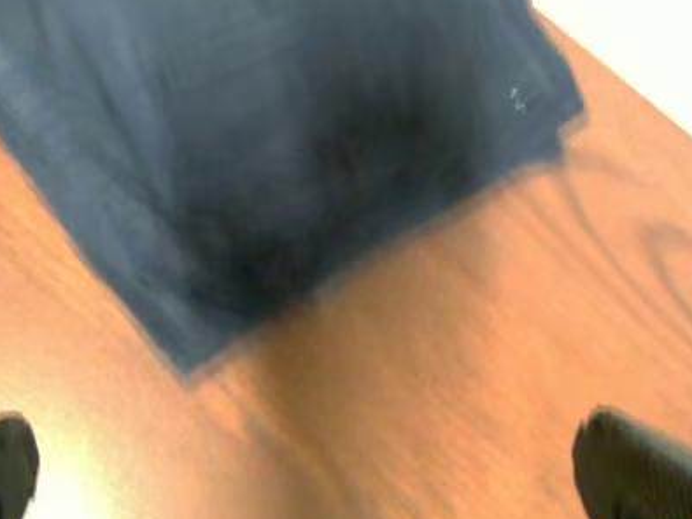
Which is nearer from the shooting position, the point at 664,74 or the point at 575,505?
the point at 575,505

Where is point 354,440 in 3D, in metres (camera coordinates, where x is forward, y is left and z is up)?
(0.300, -0.004, -0.094)

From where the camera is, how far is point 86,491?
25.5 cm

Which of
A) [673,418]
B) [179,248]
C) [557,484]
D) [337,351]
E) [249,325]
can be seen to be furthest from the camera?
[673,418]

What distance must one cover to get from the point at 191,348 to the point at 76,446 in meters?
0.068

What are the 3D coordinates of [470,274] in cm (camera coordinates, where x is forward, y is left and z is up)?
(34.5, -7.3, -0.9)

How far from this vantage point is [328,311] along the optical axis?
31.1 centimetres

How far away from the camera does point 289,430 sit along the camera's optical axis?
291 millimetres

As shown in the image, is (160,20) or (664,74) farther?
(664,74)

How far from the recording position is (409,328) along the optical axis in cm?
32.4

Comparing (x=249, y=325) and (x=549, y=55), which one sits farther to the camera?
(x=549, y=55)

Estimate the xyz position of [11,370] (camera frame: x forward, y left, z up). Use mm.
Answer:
(255, 156, -52)

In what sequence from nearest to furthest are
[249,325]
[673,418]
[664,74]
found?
1. [249,325]
2. [673,418]
3. [664,74]

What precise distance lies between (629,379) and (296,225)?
233 millimetres

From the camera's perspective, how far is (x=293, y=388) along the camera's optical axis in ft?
0.971

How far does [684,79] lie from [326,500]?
35.4 centimetres

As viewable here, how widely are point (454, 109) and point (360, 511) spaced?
8.41 inches

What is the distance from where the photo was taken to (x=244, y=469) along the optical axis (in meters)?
0.279

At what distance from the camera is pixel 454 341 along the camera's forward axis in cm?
33.1

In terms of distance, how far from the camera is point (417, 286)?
0.332 meters

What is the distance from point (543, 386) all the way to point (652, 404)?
0.077 m

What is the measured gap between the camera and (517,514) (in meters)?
0.320

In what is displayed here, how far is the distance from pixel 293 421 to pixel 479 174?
167 millimetres
